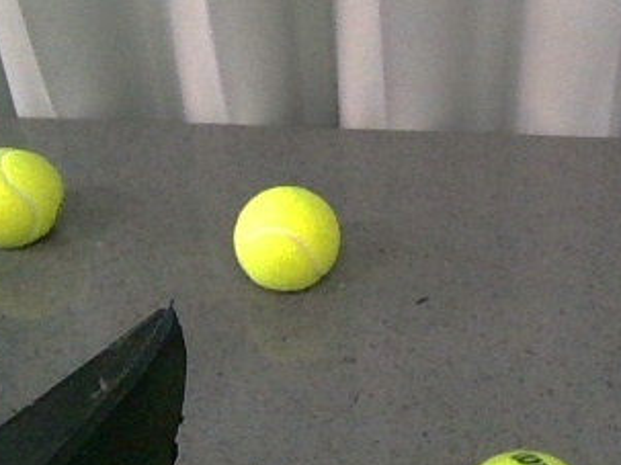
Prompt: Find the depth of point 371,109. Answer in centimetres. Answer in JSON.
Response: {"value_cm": 71.2}

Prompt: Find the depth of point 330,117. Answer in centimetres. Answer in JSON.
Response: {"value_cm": 74.2}

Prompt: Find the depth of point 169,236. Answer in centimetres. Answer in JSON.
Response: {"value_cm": 60.7}

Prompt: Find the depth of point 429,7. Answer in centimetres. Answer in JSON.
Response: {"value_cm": 64.6}

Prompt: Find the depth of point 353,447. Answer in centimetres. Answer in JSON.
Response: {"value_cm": 43.9}

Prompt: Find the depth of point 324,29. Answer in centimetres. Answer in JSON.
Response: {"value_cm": 69.0}

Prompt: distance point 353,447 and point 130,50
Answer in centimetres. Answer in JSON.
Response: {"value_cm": 45.7}

